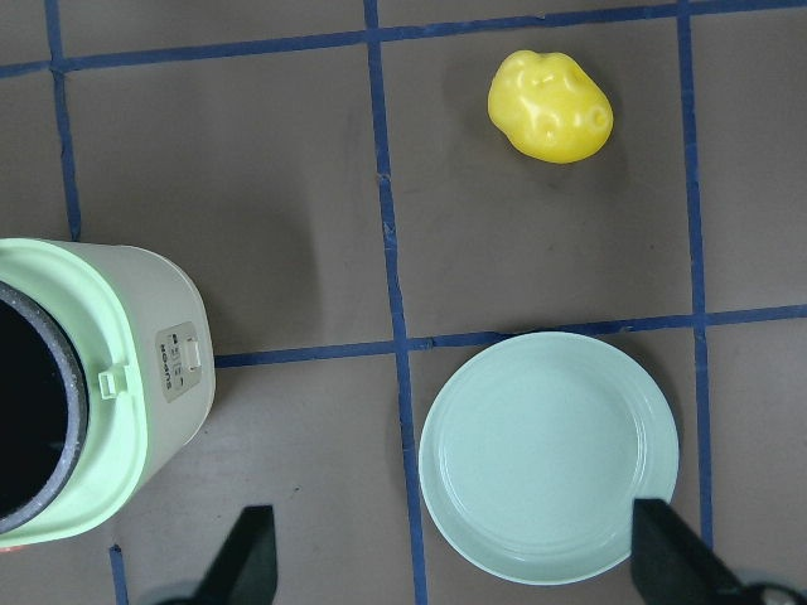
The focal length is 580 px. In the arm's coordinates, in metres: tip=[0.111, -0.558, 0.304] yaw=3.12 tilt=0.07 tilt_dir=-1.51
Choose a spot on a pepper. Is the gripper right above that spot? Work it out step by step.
Pepper: pixel (547, 106)
Going straight down, the gripper lands at: (425, 365)
Offset right in the picture ≈ 0.088 m
Offset up in the picture ≈ 0.189 m
Picture right, in the arm's axes = (cos(yaw), sin(yaw)) = (cos(3.12), sin(3.12)) = (-1.000, 0.022)
Picture up, in the arm's axes = (-sin(yaw), cos(yaw)) = (-0.022, -1.000)
Move = offset right * picture right + offset up * picture up = 0.088 * (-1.000, 0.022) + 0.189 * (-0.022, -1.000) = (-0.092, -0.187) m
New position = tip + move = (0.111, -0.558) + (-0.092, -0.187) = (0.019, -0.745) m
Length of the move = sqrt((-0.092)^2 + (-0.187)^2) = 0.208 m
Lined up (within 0.02 m)? 0.208 >= 0.02, so no
